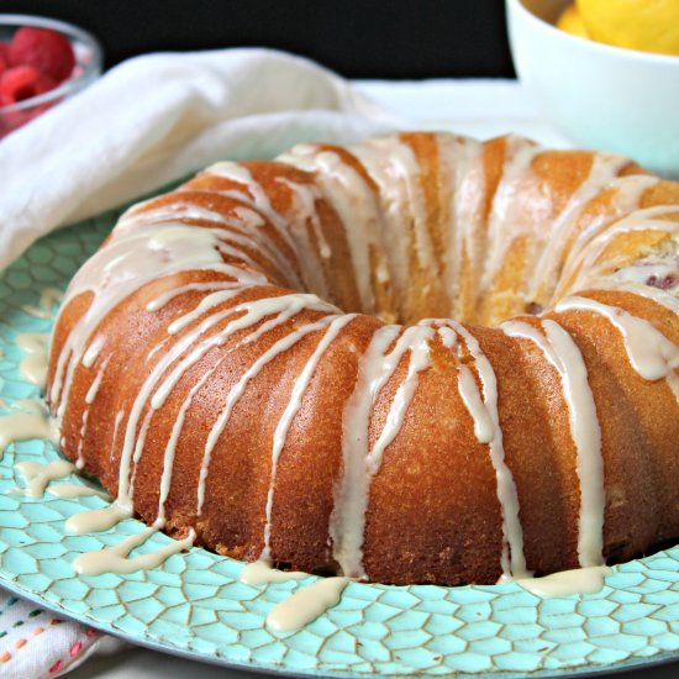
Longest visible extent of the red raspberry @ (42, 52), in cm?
2.4

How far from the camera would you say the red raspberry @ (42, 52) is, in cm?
71.4

